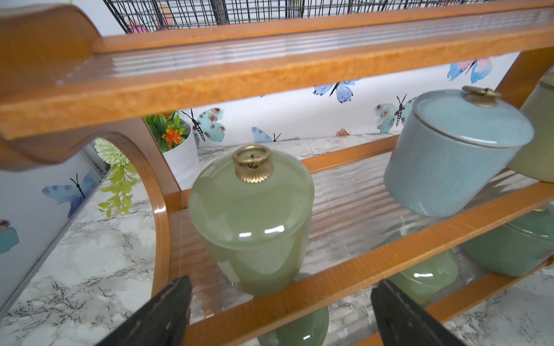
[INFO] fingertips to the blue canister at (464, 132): right: 5 inches; up: 2 inches; forward: 3 inches
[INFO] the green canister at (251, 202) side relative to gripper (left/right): left
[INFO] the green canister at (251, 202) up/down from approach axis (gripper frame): up: 1 inch
